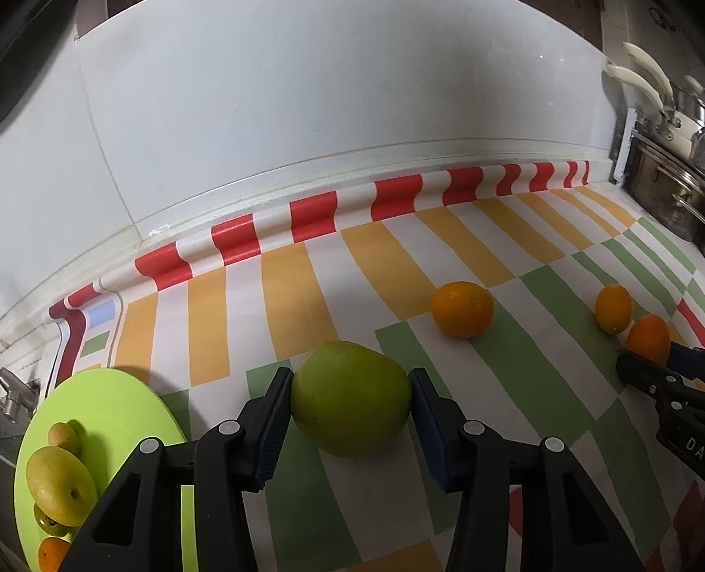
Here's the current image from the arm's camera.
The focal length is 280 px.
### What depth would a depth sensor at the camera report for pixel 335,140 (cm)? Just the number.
21.4

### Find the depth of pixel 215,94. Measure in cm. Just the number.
15.4

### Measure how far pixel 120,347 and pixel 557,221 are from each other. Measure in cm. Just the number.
43.0

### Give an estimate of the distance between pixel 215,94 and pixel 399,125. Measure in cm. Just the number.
15.5

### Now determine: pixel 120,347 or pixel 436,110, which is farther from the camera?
pixel 436,110

